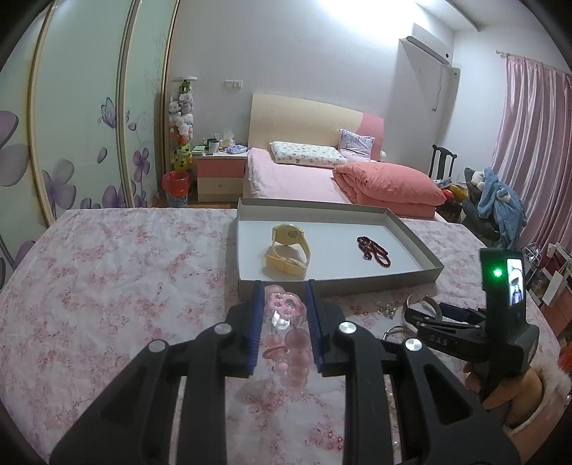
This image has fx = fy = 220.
<question>Is pixel [283, 197] further away from the camera than pixel [408, 225]? Answer yes or no.</question>
<answer>yes</answer>
<question>Find the real distance, not the image one, between pixel [306, 81] and pixel [359, 268]. In centimetres, please.</question>
<answer>213</answer>
<question>distance from camera to pixel [306, 81], in centimetres?</question>
<answer>178</answer>
<question>Pixel [359, 268] is it farther from camera than pixel [346, 372]? Answer yes or no.</question>
<answer>yes</answer>
